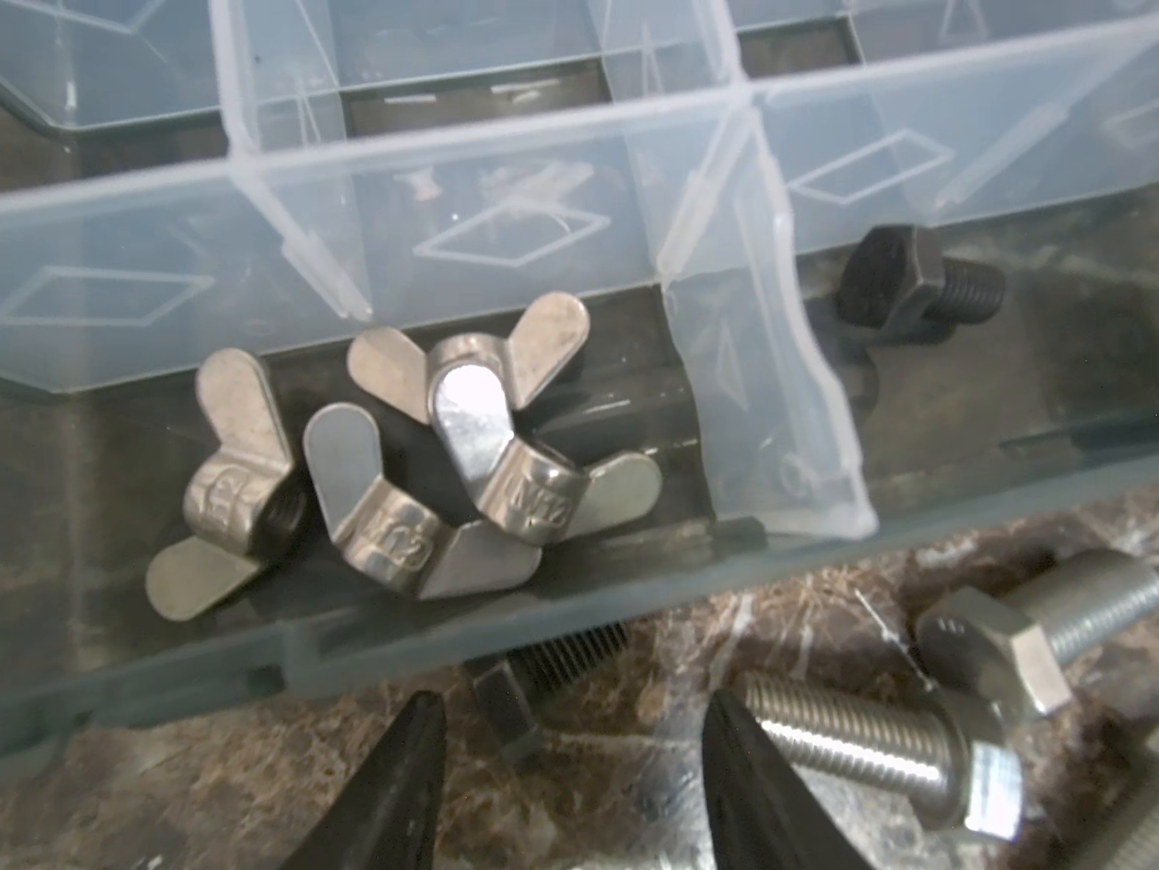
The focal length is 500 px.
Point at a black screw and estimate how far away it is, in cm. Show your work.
Position in the image: (912, 292)
Edge pixels: (851, 255), (976, 324)
Size in the image = √((976 - 851)² + (324 - 255)²) = 143 px
Physical size ≈ 3.3 cm
Distance = focal length · physical size / size in the image = 500 · 3.3 / 143 = 11.5 cm
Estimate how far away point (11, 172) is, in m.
0.127
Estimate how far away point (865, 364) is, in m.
0.129
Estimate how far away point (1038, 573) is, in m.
0.123
